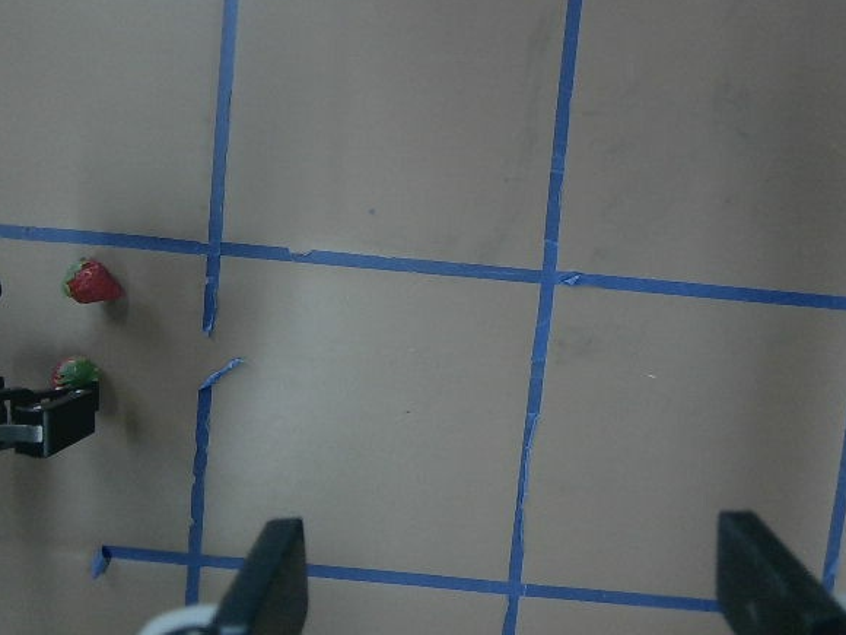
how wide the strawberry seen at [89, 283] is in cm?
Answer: Around 3.1 centimetres.
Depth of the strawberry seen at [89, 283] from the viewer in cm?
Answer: Around 46.6 centimetres.
